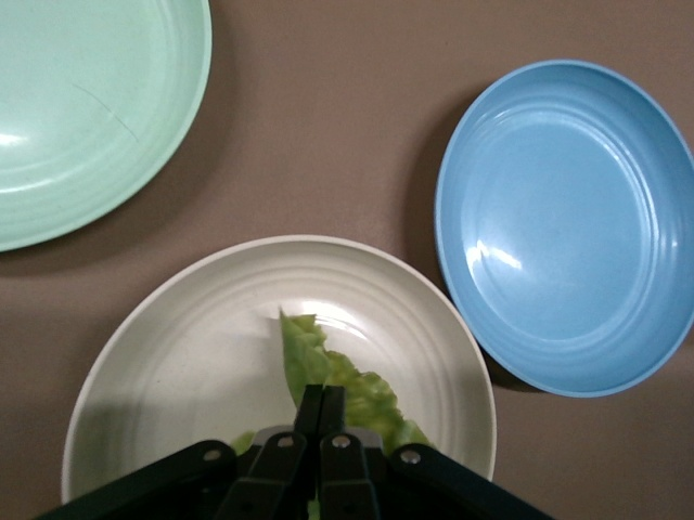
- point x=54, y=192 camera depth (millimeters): 182
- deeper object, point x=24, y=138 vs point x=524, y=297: point x=524, y=297
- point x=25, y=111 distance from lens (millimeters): 184
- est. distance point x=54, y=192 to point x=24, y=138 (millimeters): 28
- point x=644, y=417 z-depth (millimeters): 279
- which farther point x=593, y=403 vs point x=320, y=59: point x=593, y=403
